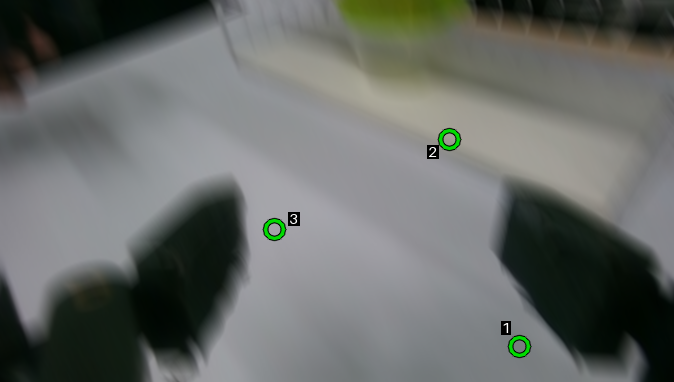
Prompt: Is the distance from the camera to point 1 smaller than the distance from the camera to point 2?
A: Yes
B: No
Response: A

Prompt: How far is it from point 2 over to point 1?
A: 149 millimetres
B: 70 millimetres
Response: A

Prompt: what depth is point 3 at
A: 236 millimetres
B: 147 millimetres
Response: A

